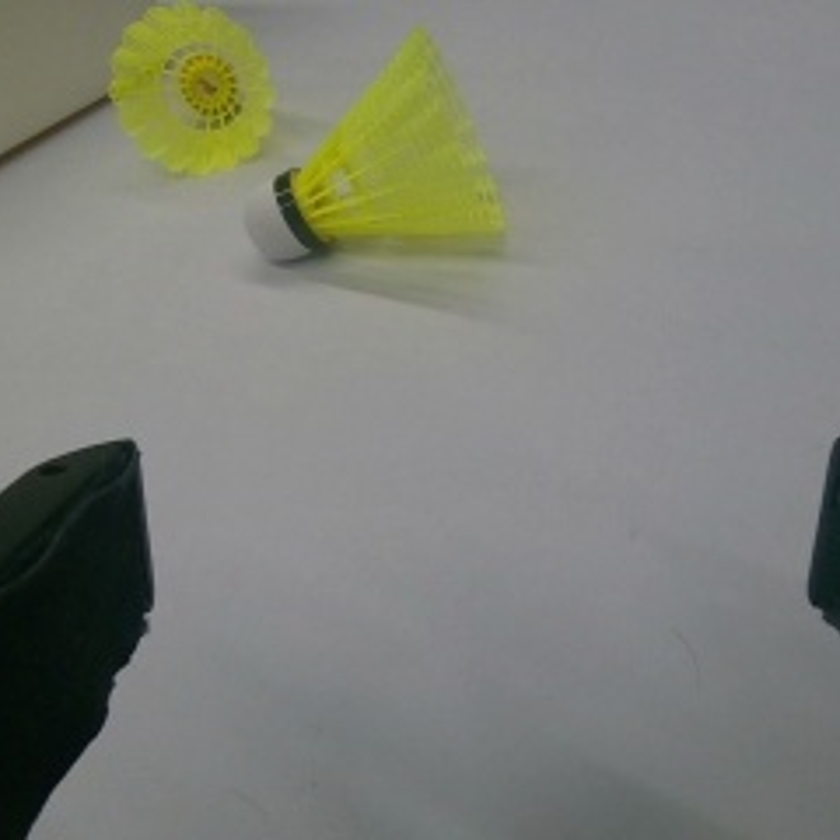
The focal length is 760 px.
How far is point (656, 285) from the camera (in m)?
0.22
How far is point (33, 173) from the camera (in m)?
0.35
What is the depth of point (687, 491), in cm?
16.4
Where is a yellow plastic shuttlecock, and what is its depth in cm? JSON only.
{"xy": [190, 92], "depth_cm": 31.0}
